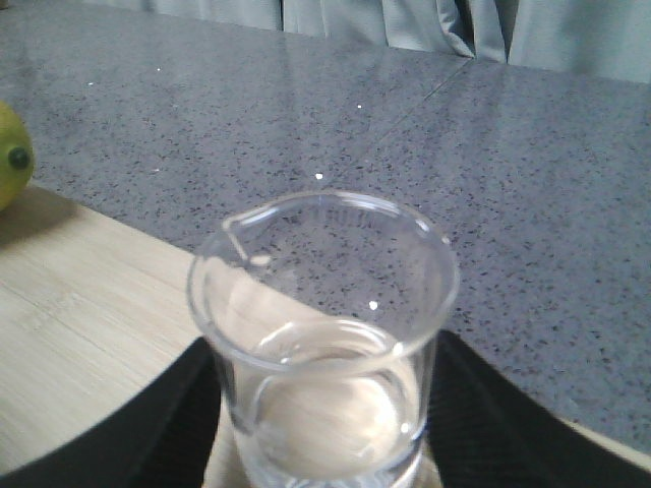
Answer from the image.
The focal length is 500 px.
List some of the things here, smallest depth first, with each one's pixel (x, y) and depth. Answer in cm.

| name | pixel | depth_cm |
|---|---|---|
| light wooden board | [94, 306] | 17.0 |
| yellow-green lemon | [16, 153] | 19.0 |

